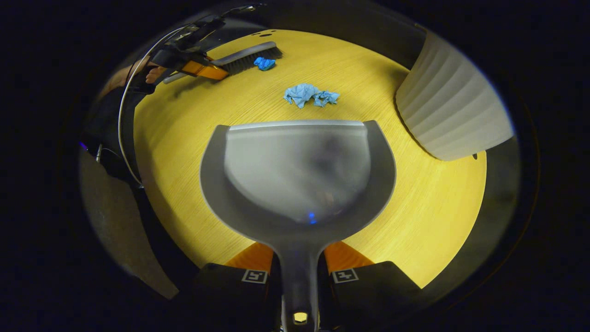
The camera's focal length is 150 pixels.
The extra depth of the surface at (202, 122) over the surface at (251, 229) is 9.2 centimeters.
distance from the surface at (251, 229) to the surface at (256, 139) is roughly 11.7 centimeters
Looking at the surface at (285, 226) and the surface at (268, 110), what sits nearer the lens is the surface at (285, 226).
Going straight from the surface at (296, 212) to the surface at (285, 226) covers 2.0 centimeters.
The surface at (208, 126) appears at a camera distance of 20.8 centimeters.
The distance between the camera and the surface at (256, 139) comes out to 17.4 centimeters.
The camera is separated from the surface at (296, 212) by 14.7 centimeters.
